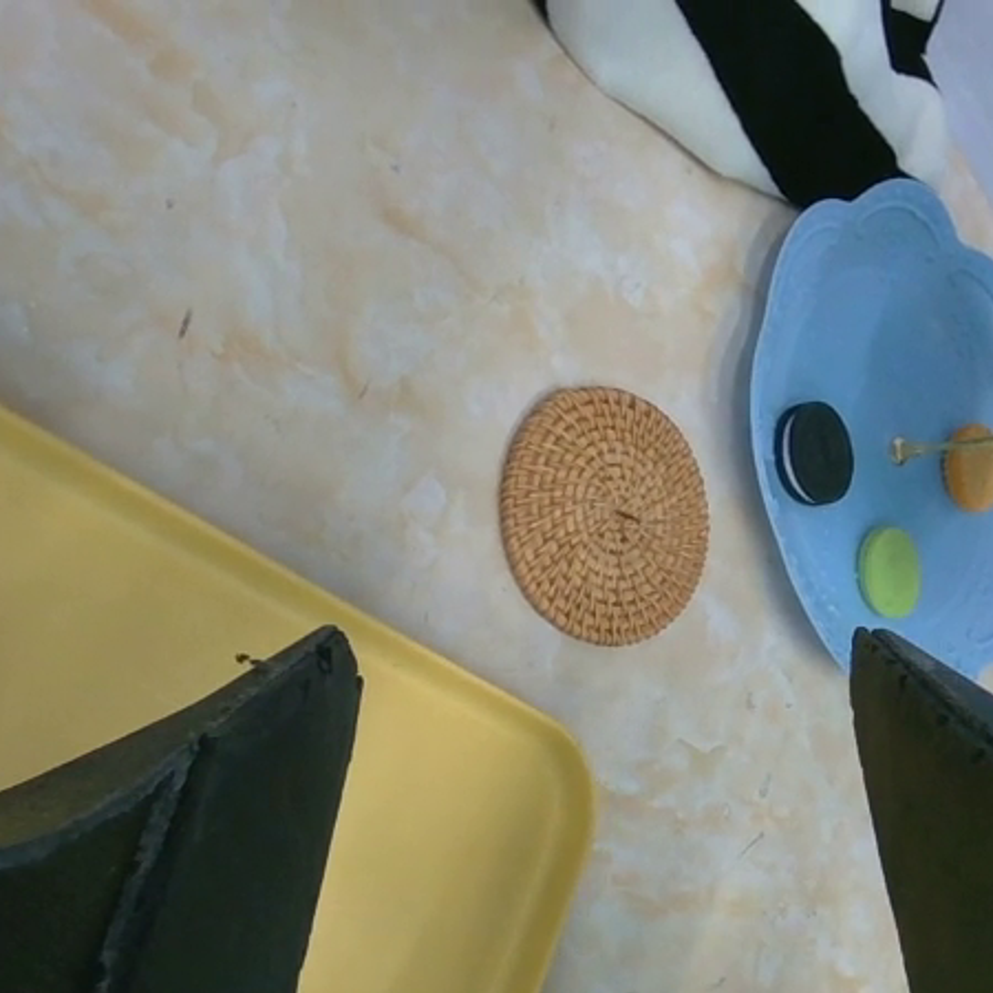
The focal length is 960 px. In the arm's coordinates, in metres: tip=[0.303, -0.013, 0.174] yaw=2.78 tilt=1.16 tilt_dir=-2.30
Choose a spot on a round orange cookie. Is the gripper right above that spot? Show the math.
Round orange cookie: at (974, 490)
Where the gripper would land: (246, 666)
Error right in the picture ≈ 0.382 m
Error up in the picture ≈ 0.098 m
Picture right, in the arm's axes = (cos(yaw), sin(yaw)) = (cos(2.78), sin(2.78)) = (-0.935, 0.354)
Picture up, in the arm's axes = (-sin(yaw), cos(yaw)) = (-0.354, -0.935)
Move = error right × picture right + error up × picture up = 0.382 × (-0.935, 0.354) + 0.098 × (-0.354, -0.935) = (-0.392, 0.044) m
New position = tip + move = (0.303, -0.013) + (-0.392, 0.044) = (-0.089, 0.031) m
Length of the move = √((-0.392)² + 0.044²) = 0.394 m
Lined up (within 0.02 m)? 0.394 ≥ 0.02, so no
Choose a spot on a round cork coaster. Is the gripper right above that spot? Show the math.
Round cork coaster: at (603, 484)
Where the gripper would land: (246, 666)
Error right in the picture ≈ 0.126 m
Error up in the picture ≈ 0.069 m
Picture right, in the arm's axes = (cos(yaw), sin(yaw)) = (cos(2.78), sin(2.78)) = (-0.935, 0.354)
Picture up, in the arm's axes = (-sin(yaw), cos(yaw)) = (-0.354, -0.935)
Move = error right × picture right + error up × picture up = 0.126 × (-0.935, 0.354) + 0.069 × (-0.354, -0.935) = (-0.142, -0.020) m
New position = tip + move = (0.303, -0.013) + (-0.142, -0.020) = (0.161, -0.033) m
Length of the move = √((-0.142)² + (-0.020)²) = 0.143 m
Lined up (within 0.02 m)? 0.143 ≥ 0.02, so no
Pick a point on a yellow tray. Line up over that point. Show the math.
Yellow tray: at (69, 605)
Where the gripper would land: (246, 666)
Error right in the picture ≈ -0.048 m
Error up in the picture ≈ 0.014 m
Picture right, in the arm's axes = (cos(yaw), sin(yaw)) = (cos(2.78), sin(2.78)) = (-0.935, 0.354)
Picture up, in the arm's axes = (-sin(yaw), cos(yaw)) = (-0.354, -0.935)
Move = error right × picture right + error up × picture up = -0.048 × (-0.935, 0.354) + 0.014 × (-0.354, -0.935) = (0.040, -0.030) m
New position = tip + move = (0.303, -0.013) + (0.040, -0.030) = (0.343, -0.043) m
Length of the move = √(0.040² + (-0.030)²) = 0.050 m
Lined up before moving (within 0.02 m)? 0.050 ≥ 0.02, so no
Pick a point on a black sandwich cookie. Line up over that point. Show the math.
Black sandwich cookie: at (810, 431)
Where the gripper would land: (246, 666)
Error right in the picture ≈ 0.236 m
Error up in the picture ≈ 0.105 m
Picture right, in the arm's axes = (cos(yaw), sin(yaw)) = (cos(2.78), sin(2.78)) = (-0.935, 0.354)
Picture up, in the arm's axes = (-sin(yaw), cos(yaw)) = (-0.354, -0.935)
Move = error right × picture right + error up × picture up = 0.236 × (-0.935, 0.354) + 0.105 × (-0.354, -0.935) = (-0.258, -0.015) m
New position = tip + move = (0.303, -0.013) + (-0.258, -0.015) = (0.045, -0.028) m
Length of the move = √((-0.258)² + (-0.015)²) = 0.258 m
Lined up before moving (within 0.02 m)? 0.258 ≥ 0.02, so no
